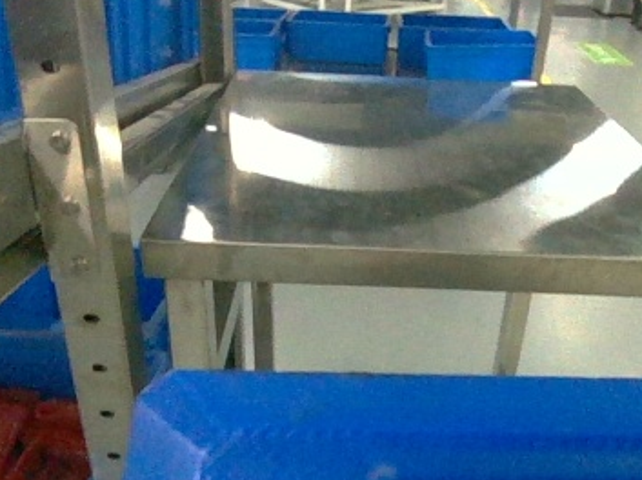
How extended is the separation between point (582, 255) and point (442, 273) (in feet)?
0.408

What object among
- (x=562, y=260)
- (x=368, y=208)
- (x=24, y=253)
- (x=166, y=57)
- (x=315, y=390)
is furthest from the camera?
(x=166, y=57)

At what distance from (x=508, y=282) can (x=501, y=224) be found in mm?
75

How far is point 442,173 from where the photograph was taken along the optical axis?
32.42 inches

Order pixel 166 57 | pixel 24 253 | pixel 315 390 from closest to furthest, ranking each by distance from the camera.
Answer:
pixel 315 390
pixel 24 253
pixel 166 57

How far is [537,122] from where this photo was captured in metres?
1.015

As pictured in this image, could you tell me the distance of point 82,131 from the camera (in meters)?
0.522

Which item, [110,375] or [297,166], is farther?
[297,166]

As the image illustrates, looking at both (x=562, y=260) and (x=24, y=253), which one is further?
(x=562, y=260)

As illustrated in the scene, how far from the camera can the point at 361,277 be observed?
64.3 centimetres

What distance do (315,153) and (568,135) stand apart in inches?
13.56

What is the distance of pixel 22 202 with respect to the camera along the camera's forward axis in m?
0.523

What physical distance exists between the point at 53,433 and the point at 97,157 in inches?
22.54

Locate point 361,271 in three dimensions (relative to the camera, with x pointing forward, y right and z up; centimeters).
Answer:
(64.6, 3.5, -2.9)

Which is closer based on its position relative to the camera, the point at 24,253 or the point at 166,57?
the point at 24,253

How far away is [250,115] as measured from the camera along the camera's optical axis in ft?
3.252

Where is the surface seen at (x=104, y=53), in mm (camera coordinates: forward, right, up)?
(537, -152, 131)

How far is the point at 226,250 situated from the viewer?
0.640 m

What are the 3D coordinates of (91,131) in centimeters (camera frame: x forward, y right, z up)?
(52.2, -15.8, 7.4)

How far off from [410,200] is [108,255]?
31.5 cm

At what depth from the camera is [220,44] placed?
1.130 m

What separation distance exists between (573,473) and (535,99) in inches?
43.31

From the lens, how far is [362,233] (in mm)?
673
